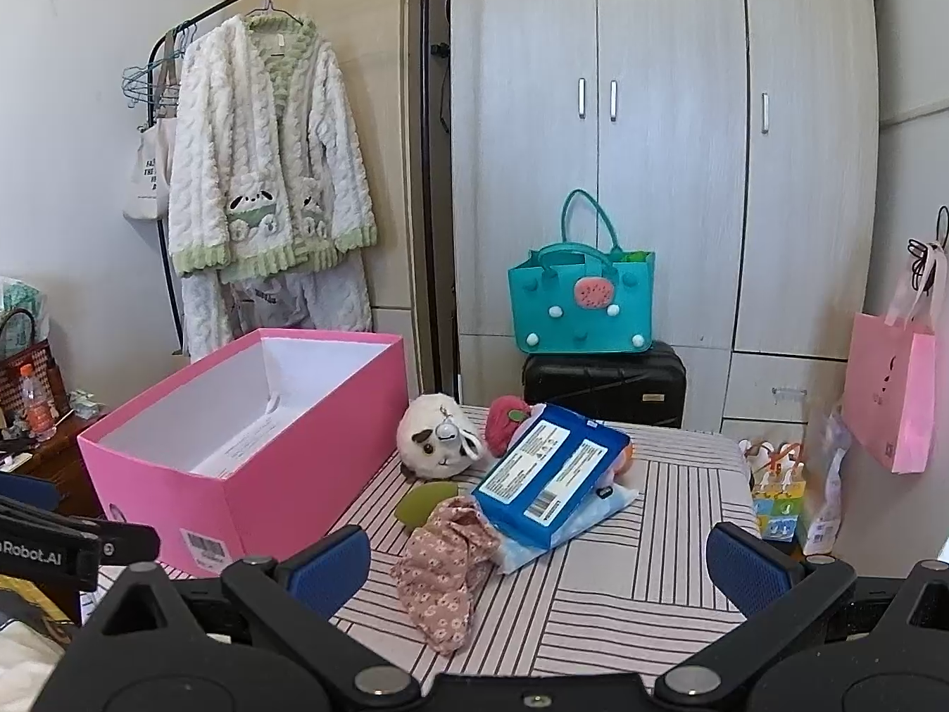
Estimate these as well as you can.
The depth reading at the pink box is 22.3 in.
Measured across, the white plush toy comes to 2.6 in.
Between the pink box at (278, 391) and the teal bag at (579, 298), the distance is 24.6 in.
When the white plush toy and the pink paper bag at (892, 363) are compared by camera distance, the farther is the pink paper bag.
